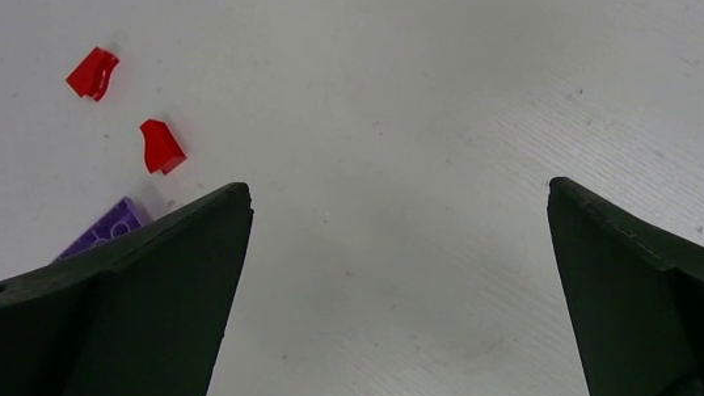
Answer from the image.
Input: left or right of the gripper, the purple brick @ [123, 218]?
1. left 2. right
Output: 1
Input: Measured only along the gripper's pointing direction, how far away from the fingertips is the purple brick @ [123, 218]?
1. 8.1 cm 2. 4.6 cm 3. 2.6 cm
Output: 1
